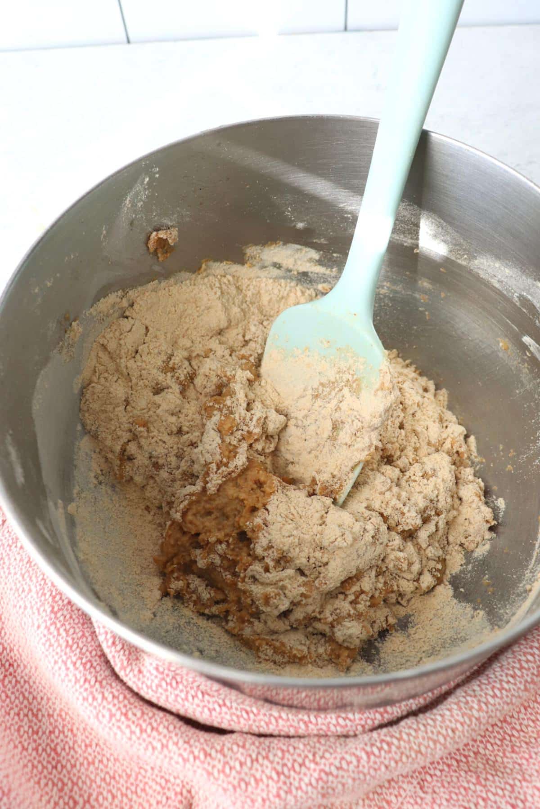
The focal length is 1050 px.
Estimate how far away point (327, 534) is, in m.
0.393
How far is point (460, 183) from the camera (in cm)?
41.4
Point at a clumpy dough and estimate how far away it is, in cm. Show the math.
Location: (256, 485)
Edge pixels: (113, 323), (411, 595)
Apparent size = sqrt((411 - 113)**2 + (595 - 323)**2) = 403 px
Physical size ~ 16.0 cm
Depth = focal length * physical size / apparent size = 1050 * 16.0 / 403 = 41.7 cm
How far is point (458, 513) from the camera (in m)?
0.425
